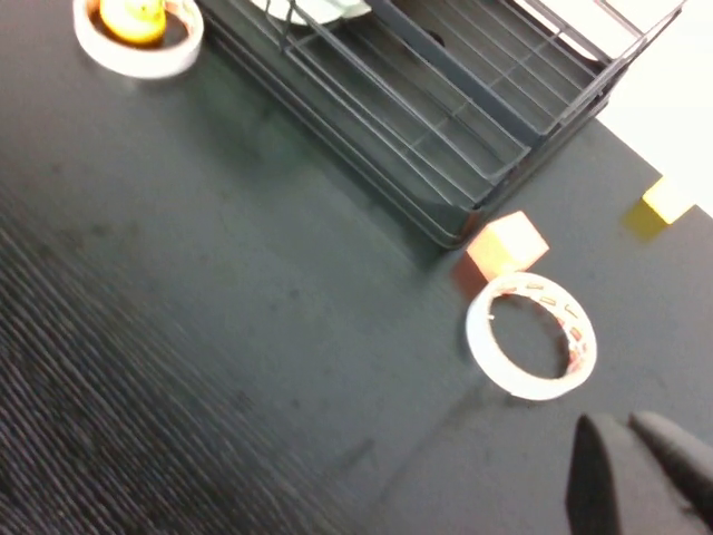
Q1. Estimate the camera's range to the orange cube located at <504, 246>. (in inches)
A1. Somewhere near 19.7 inches.

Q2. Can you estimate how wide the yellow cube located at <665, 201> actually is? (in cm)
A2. 3.7 centimeters or so.

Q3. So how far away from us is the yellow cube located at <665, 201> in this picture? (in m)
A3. Maybe 0.627 meters.

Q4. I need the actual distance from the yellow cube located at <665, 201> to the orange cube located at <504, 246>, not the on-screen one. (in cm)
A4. 22.2 centimeters

